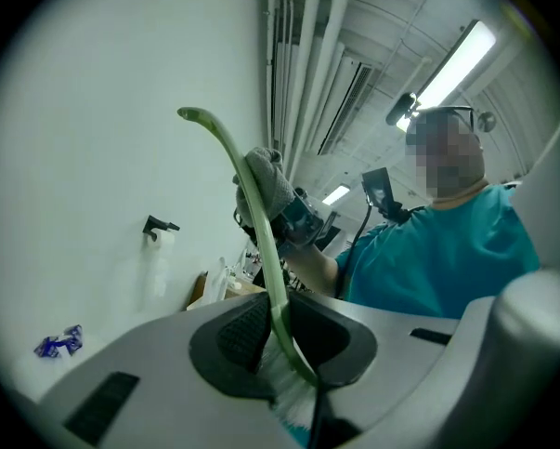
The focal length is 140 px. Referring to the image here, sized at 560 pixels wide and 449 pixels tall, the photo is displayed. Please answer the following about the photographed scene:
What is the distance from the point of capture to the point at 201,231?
44.55 inches

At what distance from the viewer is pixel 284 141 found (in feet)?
5.574

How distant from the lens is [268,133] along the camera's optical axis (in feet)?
5.057

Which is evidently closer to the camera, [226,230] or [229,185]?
[229,185]

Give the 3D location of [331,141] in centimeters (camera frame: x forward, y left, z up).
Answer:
(157.1, -64.8, 104.7)

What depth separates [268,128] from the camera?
1460 millimetres

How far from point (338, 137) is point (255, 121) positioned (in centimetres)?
110.0

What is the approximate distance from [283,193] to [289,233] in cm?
10.0

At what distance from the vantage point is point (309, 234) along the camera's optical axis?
211mm

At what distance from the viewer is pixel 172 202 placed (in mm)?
681

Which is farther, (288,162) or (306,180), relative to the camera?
(306,180)

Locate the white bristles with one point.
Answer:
(292, 402)

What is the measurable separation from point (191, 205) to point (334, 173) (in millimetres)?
2352

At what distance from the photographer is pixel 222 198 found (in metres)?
1.286

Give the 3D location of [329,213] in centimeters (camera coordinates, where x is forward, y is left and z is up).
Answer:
(21.9, -7.9, 1.8)

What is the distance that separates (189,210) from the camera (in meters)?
0.870

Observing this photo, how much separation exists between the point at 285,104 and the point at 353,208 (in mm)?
2653

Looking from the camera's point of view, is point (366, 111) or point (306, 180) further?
point (306, 180)
